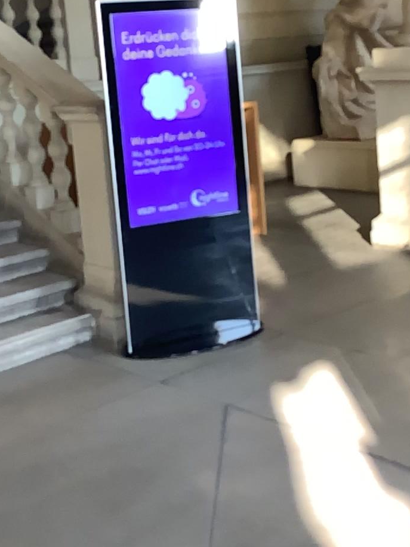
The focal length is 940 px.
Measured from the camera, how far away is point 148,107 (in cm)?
481

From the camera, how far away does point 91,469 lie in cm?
365

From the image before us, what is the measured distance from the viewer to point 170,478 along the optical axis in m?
3.51

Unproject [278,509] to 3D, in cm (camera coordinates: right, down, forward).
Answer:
(25, 77, 321)

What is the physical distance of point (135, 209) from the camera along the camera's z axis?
192 inches

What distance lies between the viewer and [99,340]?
16.7ft

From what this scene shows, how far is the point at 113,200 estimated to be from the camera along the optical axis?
492 centimetres

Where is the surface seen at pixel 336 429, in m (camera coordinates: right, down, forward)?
(0.52, 0.61, 3.78)

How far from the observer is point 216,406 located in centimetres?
412

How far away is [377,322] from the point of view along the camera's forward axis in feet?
16.4

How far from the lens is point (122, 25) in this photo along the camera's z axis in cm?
477
